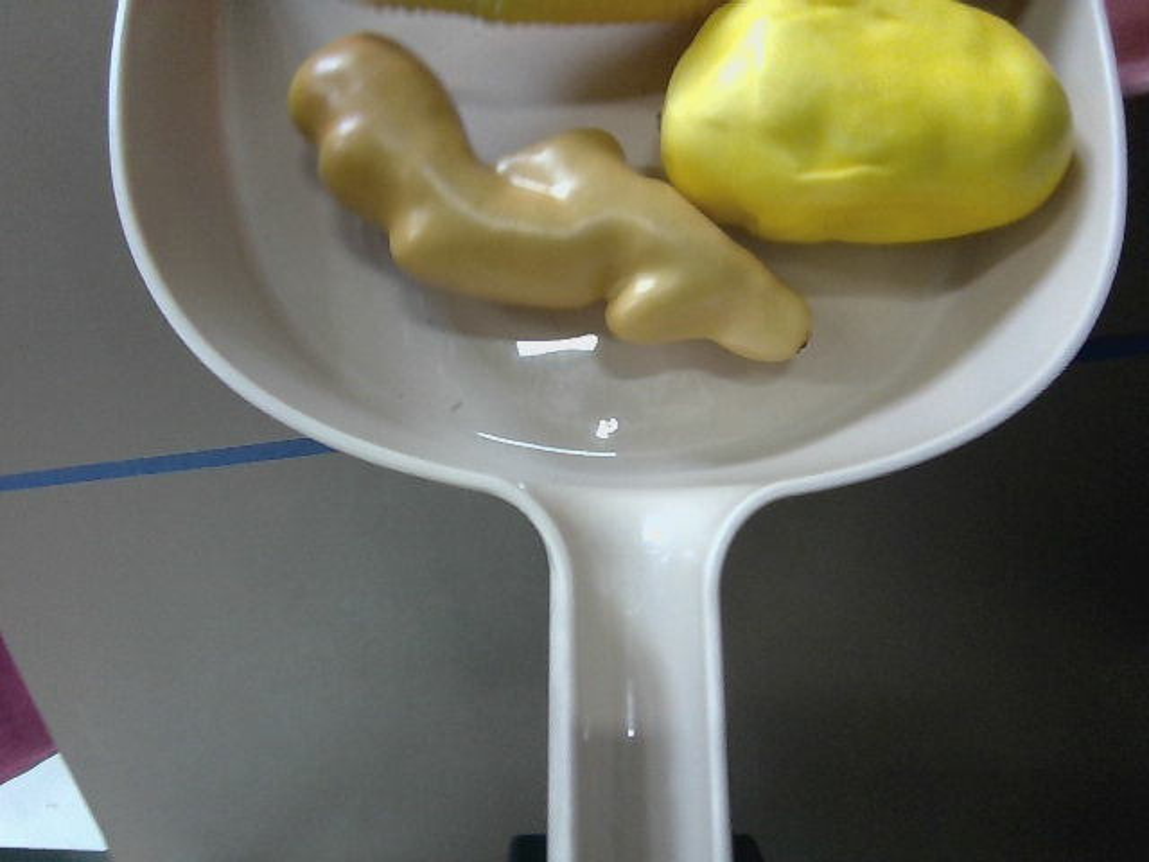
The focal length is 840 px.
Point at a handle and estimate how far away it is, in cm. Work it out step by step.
Pixel: (636, 555)
Opposite edges: (550, 675), (720, 675)
Span in pixels = 720 - 550 = 170 px
Actual span ≈ 2.7 cm
Depth = focal length * actual span / span in pixels = 840 * 2.7 / 170 = 13.3 cm
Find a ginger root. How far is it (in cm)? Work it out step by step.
Pixel: (548, 228)
Opposite edges: (291, 111), (807, 333)
Span in pixels = sqrt((807 - 291)^2 + (333 - 111)^2) = 562 px
Actual span ≈ 13.4 cm
Depth = focal length * actual span / span in pixels = 840 * 13.4 / 562 = 20.0 cm
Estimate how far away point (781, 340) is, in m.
0.19
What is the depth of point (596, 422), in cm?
19.8
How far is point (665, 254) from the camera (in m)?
0.18
